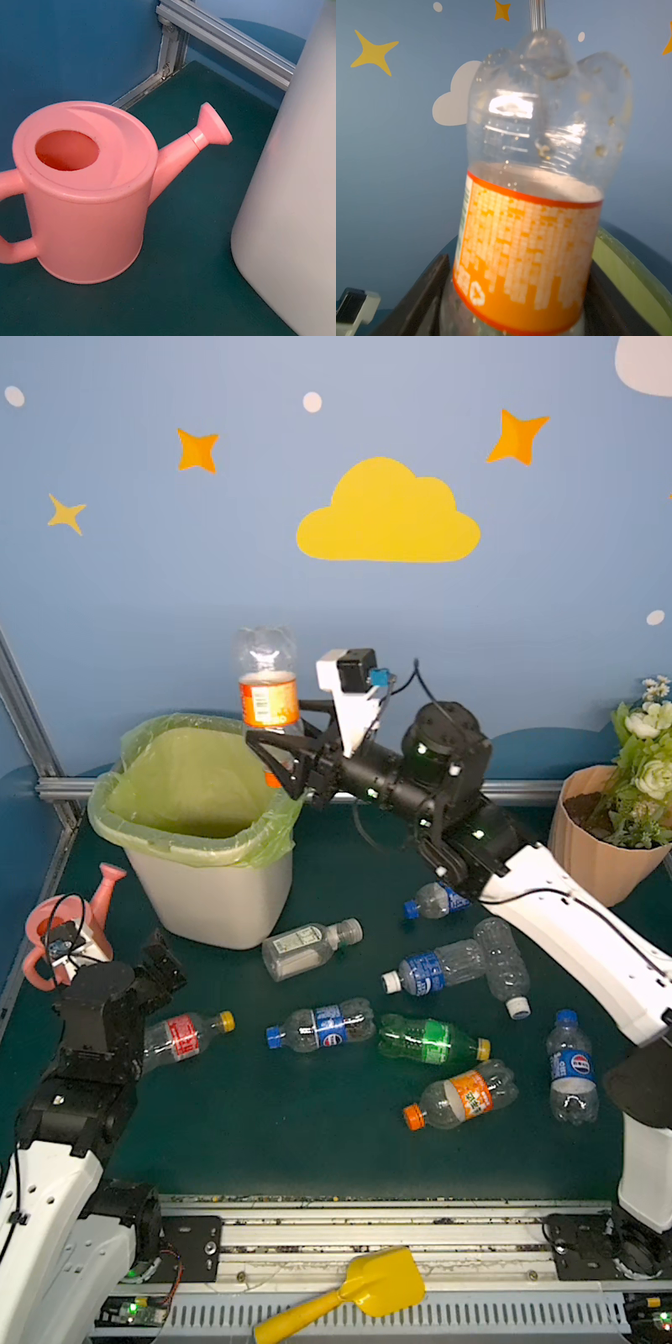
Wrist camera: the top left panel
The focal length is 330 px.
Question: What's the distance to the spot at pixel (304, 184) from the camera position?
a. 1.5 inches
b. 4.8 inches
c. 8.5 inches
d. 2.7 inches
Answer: c

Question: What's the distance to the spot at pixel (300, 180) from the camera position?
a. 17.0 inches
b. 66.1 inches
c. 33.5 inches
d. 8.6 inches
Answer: d

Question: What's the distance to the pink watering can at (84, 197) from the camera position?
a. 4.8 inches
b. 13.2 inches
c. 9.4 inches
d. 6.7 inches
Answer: c

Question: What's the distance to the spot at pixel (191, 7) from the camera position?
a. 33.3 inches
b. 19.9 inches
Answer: b

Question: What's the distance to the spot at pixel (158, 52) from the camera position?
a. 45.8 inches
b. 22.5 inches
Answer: b

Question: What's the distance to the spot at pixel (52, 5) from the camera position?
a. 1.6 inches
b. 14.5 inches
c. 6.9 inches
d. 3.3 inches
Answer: b

